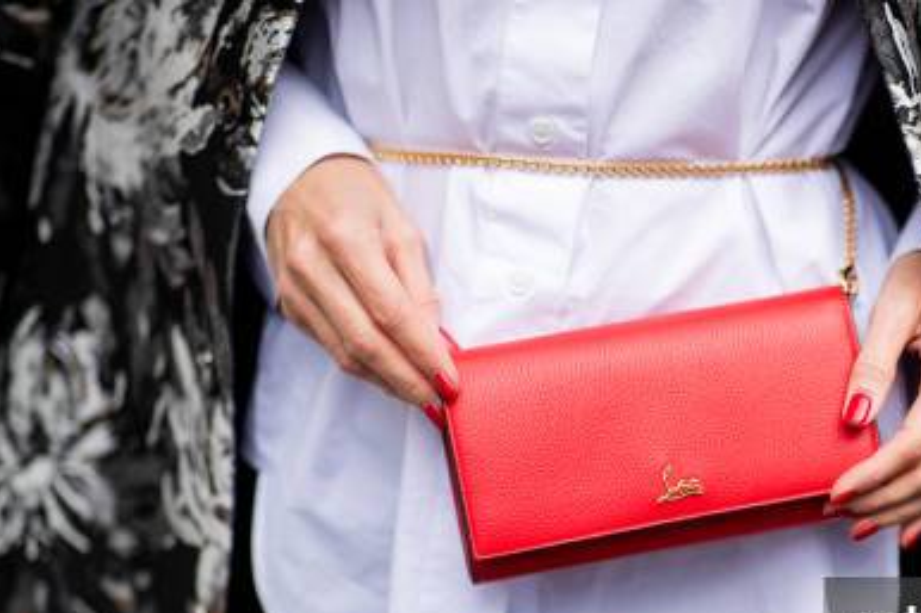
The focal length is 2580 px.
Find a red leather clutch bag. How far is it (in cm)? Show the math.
Pixel: (652, 430)
Edges: (456, 483), (848, 378)
Apparent size = √((848 − 456)² + (483 − 378)²) = 406 px
Real size ≈ 18.5 cm
Distance from the camera = focal length × real size / apparent size = 2580 × 18.5 / 406 = 117.6 cm
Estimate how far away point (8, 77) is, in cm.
125.5
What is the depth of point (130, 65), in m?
1.247
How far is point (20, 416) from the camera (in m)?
1.282
